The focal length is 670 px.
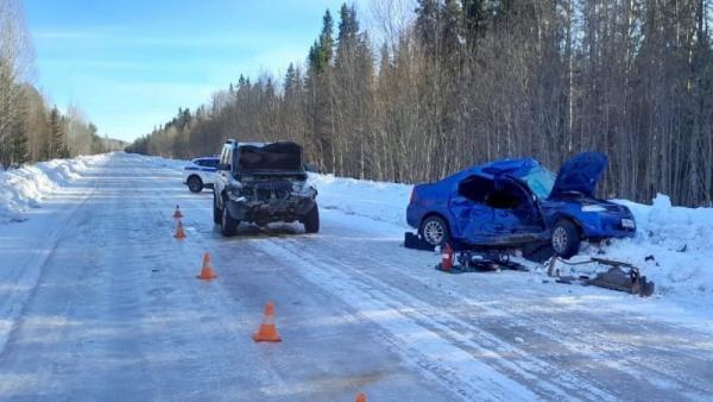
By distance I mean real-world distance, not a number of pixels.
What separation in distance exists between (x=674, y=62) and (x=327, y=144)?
4037 cm

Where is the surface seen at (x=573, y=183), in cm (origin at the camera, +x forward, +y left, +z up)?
(1234, -401, 32)

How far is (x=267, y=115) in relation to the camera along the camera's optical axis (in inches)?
2773

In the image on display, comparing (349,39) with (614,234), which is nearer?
(614,234)

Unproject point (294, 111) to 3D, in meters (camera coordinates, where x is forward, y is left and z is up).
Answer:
(64.88, 6.06, 8.72)

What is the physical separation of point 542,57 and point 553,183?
22136 millimetres

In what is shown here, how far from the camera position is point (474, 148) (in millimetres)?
39562

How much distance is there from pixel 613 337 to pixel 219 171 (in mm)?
11578

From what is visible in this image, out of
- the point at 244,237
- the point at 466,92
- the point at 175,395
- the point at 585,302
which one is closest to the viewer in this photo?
the point at 175,395

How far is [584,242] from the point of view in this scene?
11680 millimetres

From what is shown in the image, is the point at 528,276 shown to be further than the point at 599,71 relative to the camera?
No

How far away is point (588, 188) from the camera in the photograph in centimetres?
1241

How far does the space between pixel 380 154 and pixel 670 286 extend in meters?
34.8

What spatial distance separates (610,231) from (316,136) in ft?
180

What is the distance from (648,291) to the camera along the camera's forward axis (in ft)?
29.5

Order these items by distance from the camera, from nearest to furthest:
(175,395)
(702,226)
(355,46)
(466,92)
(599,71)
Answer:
(175,395)
(702,226)
(599,71)
(466,92)
(355,46)

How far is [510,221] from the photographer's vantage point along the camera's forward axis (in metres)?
12.4

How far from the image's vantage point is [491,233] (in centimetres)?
1243

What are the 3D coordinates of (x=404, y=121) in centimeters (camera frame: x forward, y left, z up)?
(3891, -280, 461)

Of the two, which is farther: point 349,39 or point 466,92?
point 349,39

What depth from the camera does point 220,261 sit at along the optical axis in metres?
11.7

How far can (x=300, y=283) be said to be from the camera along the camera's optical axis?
9.57 m

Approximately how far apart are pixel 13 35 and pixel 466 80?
34281 millimetres
